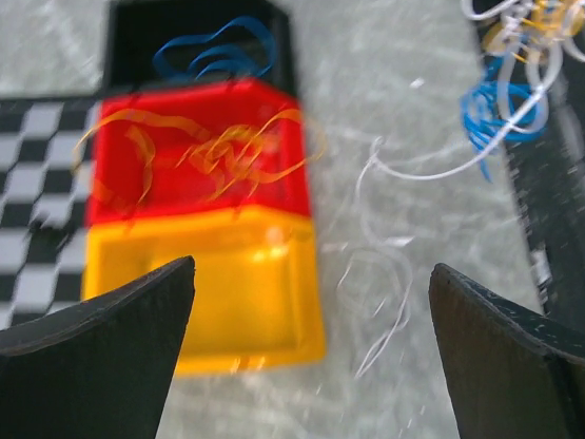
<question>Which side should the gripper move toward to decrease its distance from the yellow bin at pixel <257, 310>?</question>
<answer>left</answer>
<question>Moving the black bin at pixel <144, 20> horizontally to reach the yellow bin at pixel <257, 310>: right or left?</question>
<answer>right</answer>
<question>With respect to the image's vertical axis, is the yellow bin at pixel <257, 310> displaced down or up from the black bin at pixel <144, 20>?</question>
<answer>down</answer>
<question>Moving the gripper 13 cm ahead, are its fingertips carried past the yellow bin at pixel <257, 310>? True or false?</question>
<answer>true</answer>
